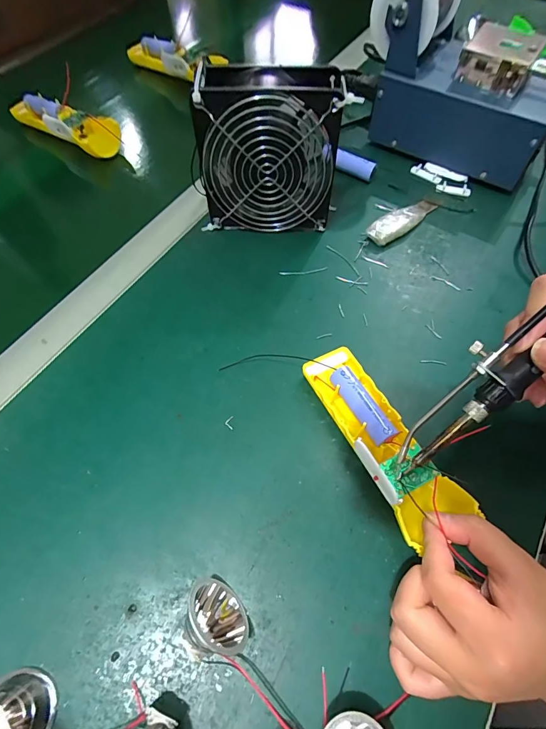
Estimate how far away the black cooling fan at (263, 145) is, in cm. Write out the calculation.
Edge pixels: (273, 65), (273, 233)
Real size ~ 15.4 cm
Size in the image = 233 - 65 = 168 px
Focal length ~ 360 px
Depth = focal length * real size / size in the image = 360 * 15.4 / 168 = 33.0 cm
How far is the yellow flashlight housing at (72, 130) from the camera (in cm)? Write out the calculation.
Edge pixels: (17, 102), (120, 150)
Real size ~ 14.1 cm
Size in the image = sqrt((120 - 17)**2 + (150 - 102)**2) = 114 px
Depth = focal length * real size / size in the image = 360 * 14.1 / 114 = 44.5 cm
